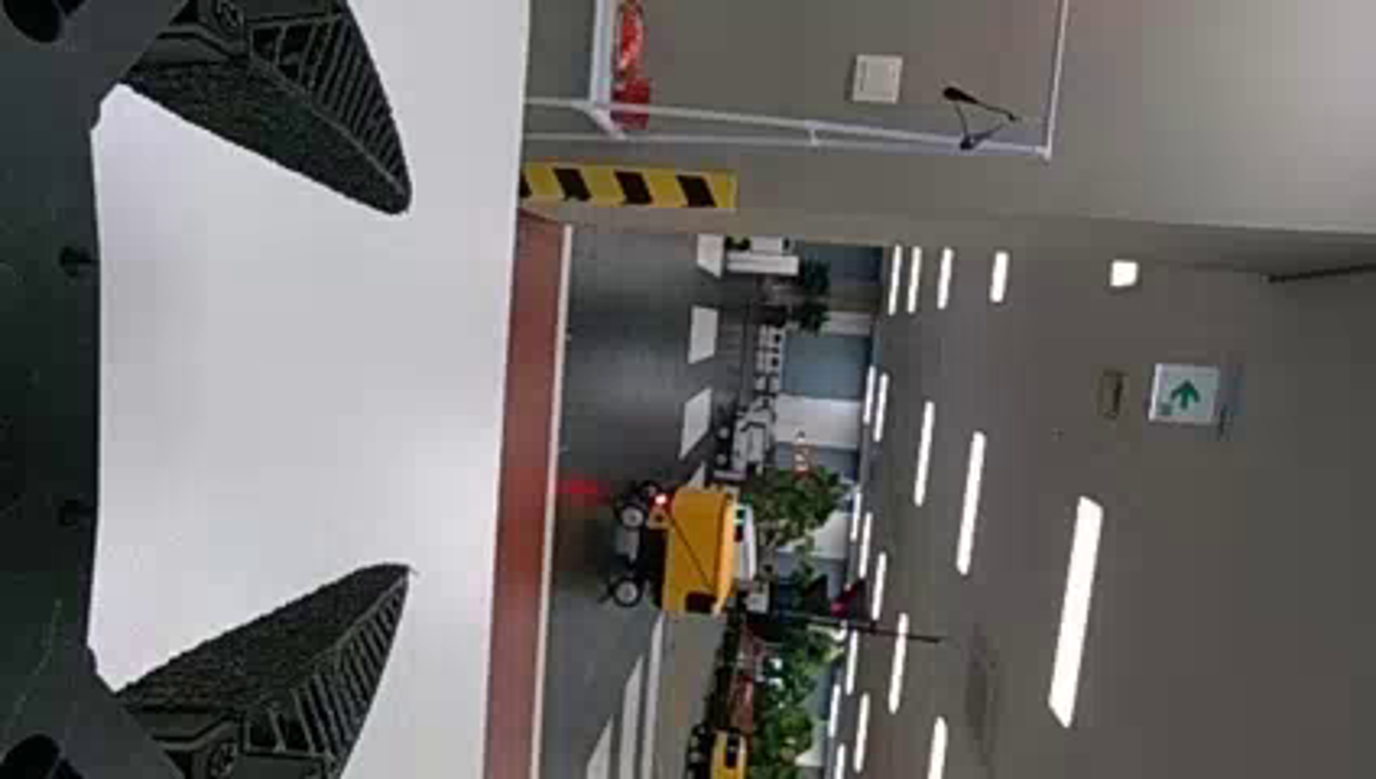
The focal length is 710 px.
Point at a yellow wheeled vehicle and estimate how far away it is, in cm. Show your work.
Location: (679, 524)
Edge pixels: (672, 611), (677, 491)
Size in pixels = sqrt((677 - 672)^2 + (611 - 491)^2) = 120 px
Real size ≈ 74.0 cm
Distance from the camera = focal length * real size / size in pixels = 710 * 74.0 / 120 = 437.8 cm
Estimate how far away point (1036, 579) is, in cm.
453.5
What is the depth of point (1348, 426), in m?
2.106
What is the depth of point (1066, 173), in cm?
185.6
